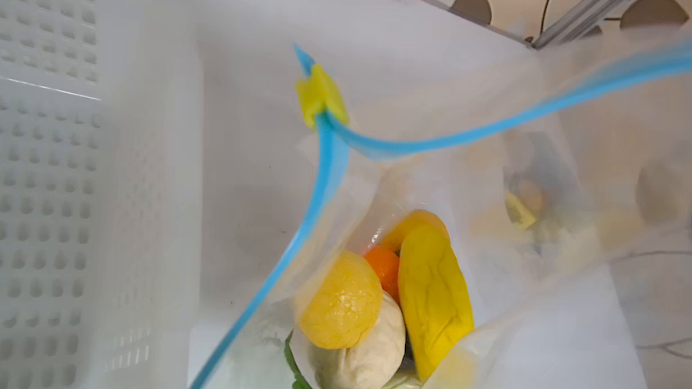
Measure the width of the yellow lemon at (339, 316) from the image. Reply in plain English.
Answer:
I'd put it at 3.9 cm.
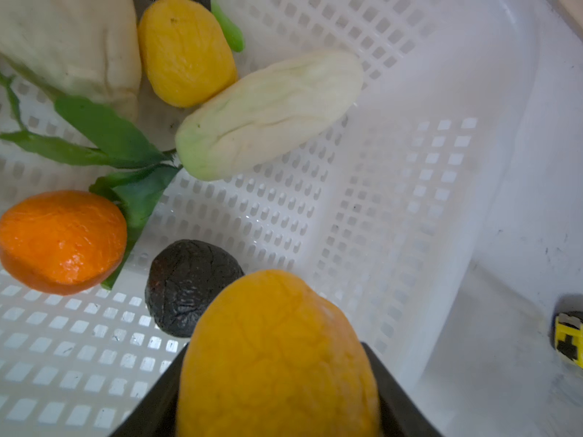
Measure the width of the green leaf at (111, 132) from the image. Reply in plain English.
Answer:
I'd put it at 1.8 cm.
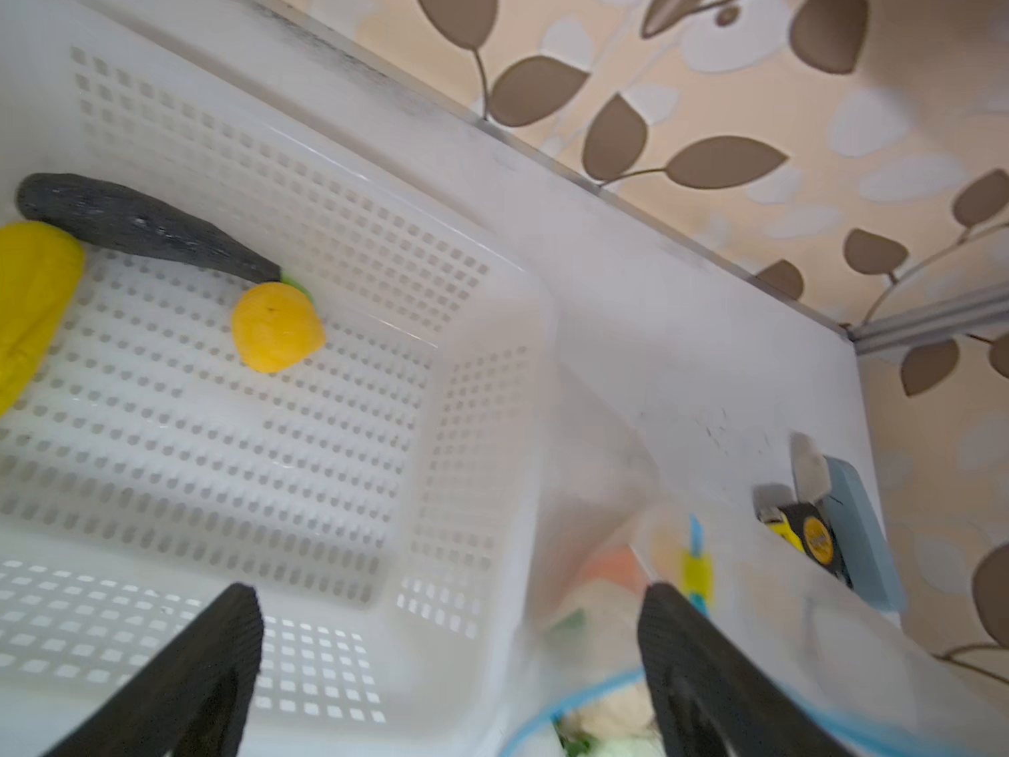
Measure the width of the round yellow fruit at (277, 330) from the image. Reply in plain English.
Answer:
I'd put it at 5.0 cm.
